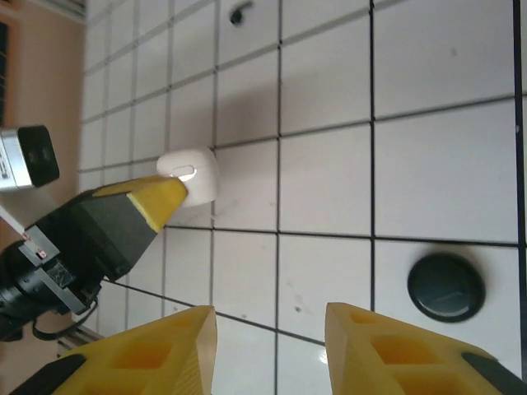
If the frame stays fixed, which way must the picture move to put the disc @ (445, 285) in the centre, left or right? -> left
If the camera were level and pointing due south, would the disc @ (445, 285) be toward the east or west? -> west
